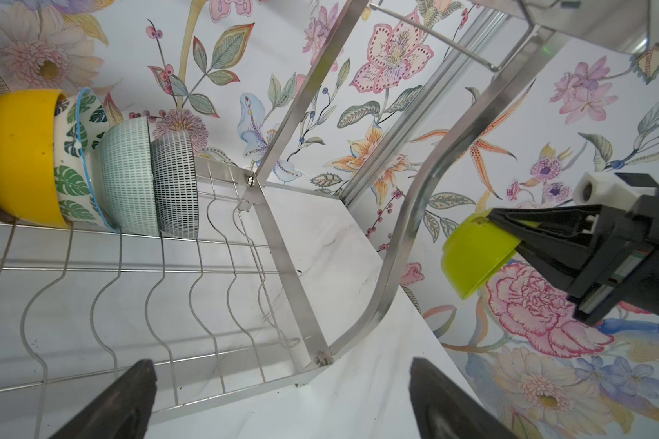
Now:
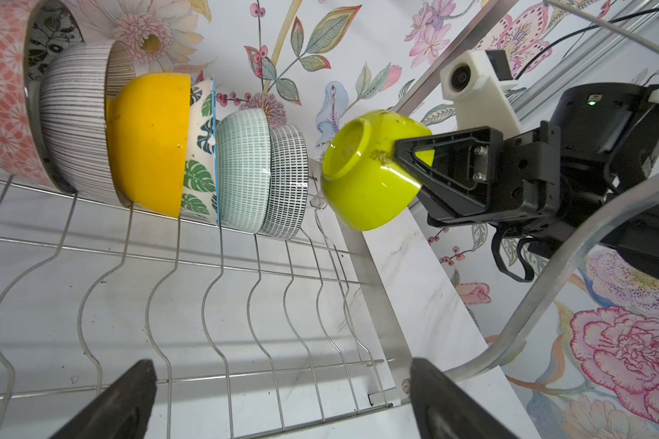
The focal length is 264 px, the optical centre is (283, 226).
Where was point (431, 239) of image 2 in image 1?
[369, 230]
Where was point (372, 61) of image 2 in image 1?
[278, 72]
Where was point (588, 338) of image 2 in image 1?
[500, 295]
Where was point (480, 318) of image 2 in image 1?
[418, 295]
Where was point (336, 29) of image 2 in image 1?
[235, 45]
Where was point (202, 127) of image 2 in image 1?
[68, 134]
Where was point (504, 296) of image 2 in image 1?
[433, 271]
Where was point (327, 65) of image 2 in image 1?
[236, 78]
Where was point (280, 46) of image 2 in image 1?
[185, 64]
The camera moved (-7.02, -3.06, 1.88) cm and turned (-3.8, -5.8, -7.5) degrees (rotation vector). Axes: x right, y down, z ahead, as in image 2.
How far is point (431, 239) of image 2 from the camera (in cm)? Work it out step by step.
Same point in image 1: (369, 230)
Lens distortion: small
Corrected for the turn = (369, 230) rotated by (3.8, 5.8, 7.5) degrees = (399, 226)
Disparity in x = 399 - 431 = -32 px
Pixels from centre = 399 - 283 = 116 px
Depth = (focal length · move right - pixels from centre · move ahead) / disparity = (264 · (-7.02) - 116 · 1.88) / (-32) = (-1853.28 - 218.08) / (-32) = -2071.36 / (-32) = 64.7 cm
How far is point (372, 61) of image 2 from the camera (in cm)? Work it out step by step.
Same point in image 1: (278, 72)
Lens distortion: small, but non-square pixels can throw off triangulation
Estimated depth ≈ 41.7 cm
